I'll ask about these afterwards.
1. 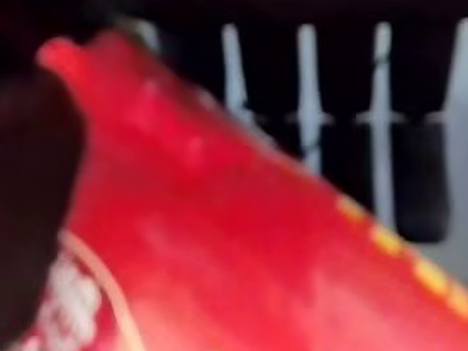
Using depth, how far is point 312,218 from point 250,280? It's about 0.015 m.
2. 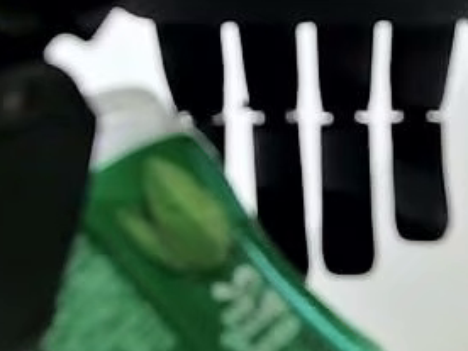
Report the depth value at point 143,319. The depth is 0.098 m.
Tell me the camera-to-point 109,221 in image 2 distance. 0.099 m.
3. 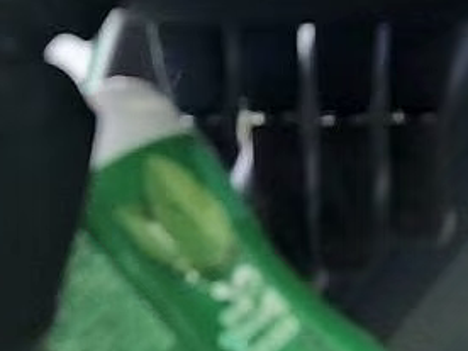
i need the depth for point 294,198 I'd say 0.106 m.
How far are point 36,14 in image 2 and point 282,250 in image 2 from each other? 0.074 m or so.
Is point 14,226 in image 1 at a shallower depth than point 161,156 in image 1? Yes
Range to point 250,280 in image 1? It's about 0.088 m away.
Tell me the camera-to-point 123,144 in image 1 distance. Roughly 0.098 m.
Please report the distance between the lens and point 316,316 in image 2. It's roughly 0.099 m from the lens.
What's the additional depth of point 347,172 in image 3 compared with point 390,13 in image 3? 0.035 m, approximately.
